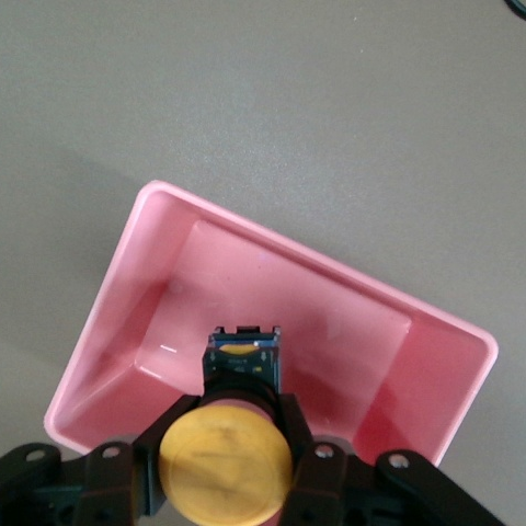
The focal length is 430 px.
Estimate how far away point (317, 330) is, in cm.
22.6
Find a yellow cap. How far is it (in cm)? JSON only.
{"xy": [225, 465], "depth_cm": 11.5}
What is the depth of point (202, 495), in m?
0.116
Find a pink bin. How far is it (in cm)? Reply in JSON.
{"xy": [386, 372], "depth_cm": 22.7}
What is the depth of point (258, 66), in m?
0.217
